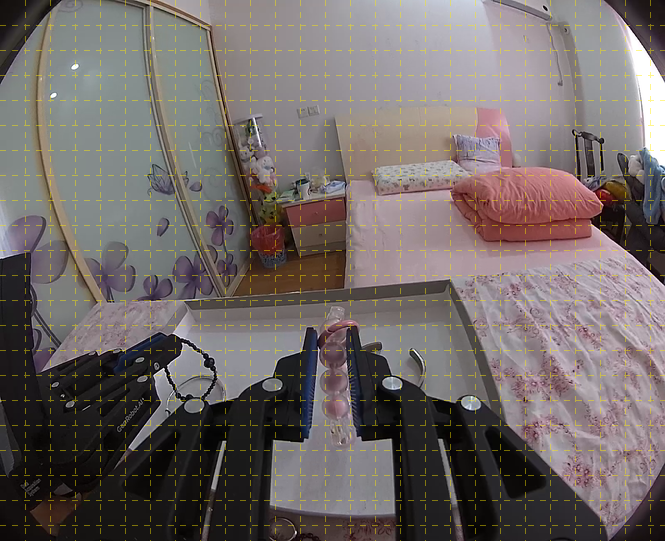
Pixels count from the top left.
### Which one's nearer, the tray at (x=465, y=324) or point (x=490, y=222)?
the tray at (x=465, y=324)

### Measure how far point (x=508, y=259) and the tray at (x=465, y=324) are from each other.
82.0cm

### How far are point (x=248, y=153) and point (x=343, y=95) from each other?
88.0cm

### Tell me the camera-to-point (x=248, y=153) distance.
177.1cm

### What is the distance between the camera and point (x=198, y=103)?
138.2cm

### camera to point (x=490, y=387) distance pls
14.2cm

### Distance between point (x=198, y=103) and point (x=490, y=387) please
208.7cm

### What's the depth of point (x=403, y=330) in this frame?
24.2cm

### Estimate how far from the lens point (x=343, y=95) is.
168.4cm

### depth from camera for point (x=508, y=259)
80.2cm

